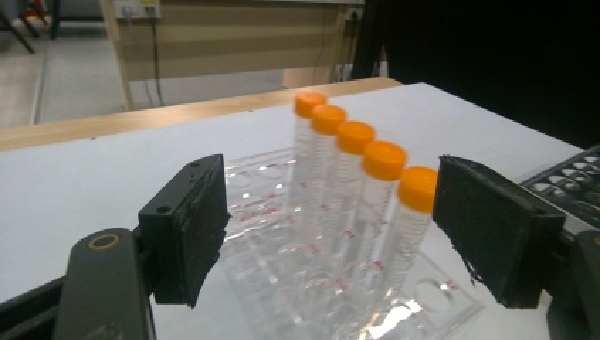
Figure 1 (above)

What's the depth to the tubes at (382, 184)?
0.15 metres.
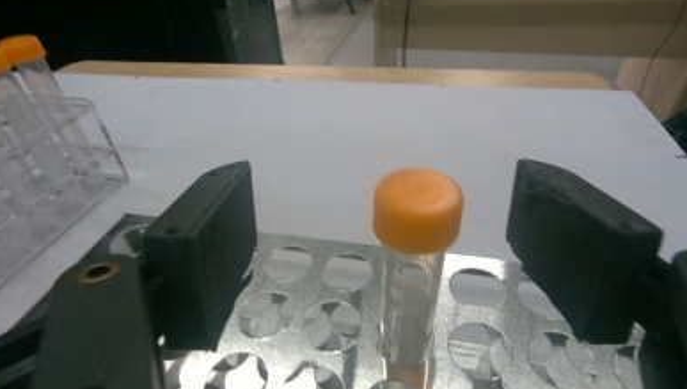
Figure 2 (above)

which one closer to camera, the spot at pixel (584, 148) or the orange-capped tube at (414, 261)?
The closer one is the orange-capped tube at (414, 261).
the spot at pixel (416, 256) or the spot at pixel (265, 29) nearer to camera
Closer: the spot at pixel (416, 256)
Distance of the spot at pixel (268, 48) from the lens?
It's roughly 2.01 metres from the lens.
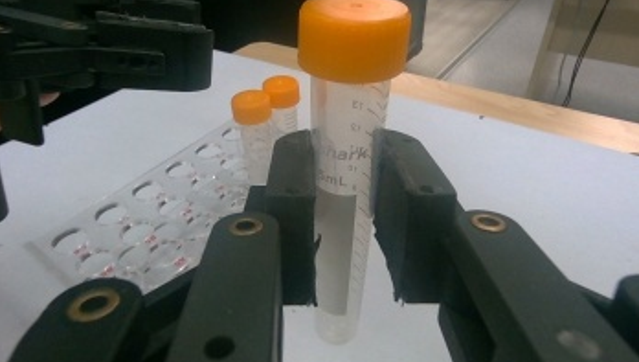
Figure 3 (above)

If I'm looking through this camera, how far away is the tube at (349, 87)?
Its depth is about 0.07 metres.
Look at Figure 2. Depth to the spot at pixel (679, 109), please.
Maybe 1.40 metres.
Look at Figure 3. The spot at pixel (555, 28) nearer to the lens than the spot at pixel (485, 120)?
No.
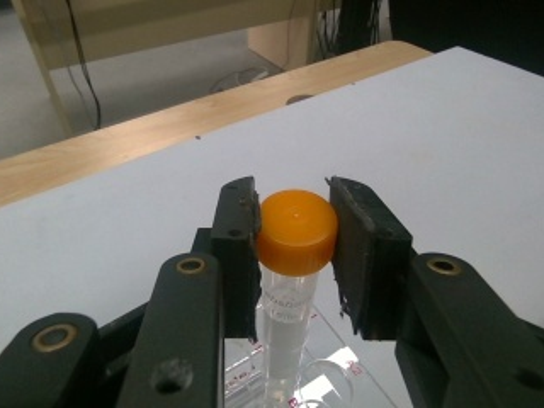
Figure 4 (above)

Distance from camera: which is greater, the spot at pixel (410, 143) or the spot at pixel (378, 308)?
The spot at pixel (410, 143) lies farther out.
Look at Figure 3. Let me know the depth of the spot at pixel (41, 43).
Roughly 0.12 metres from the viewpoint.
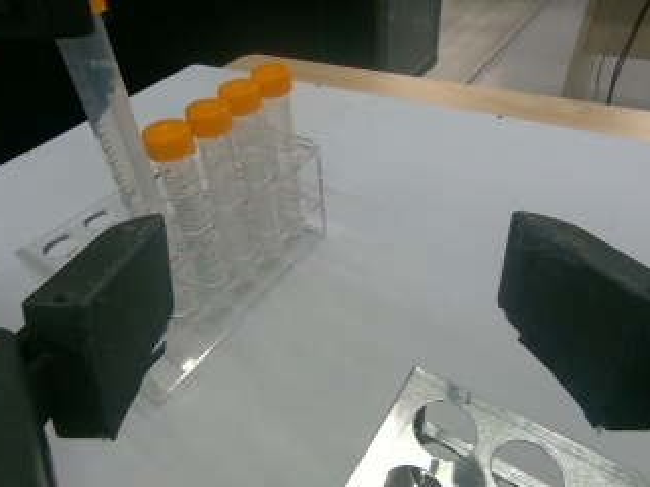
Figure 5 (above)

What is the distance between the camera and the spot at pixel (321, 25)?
I'd estimate 1.40 metres.
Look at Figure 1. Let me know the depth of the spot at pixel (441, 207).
Maybe 0.10 metres.
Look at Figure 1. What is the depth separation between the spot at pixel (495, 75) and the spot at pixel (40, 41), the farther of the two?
About 1.80 metres further away.
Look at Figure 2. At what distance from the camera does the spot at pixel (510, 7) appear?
Approximately 1.38 metres.
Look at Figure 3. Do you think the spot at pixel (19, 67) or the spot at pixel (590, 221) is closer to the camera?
It's the spot at pixel (19, 67).
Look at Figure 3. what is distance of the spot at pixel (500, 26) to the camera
Approximately 2.60 metres.
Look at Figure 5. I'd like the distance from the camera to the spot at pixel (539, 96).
Somewhere near 0.48 metres.
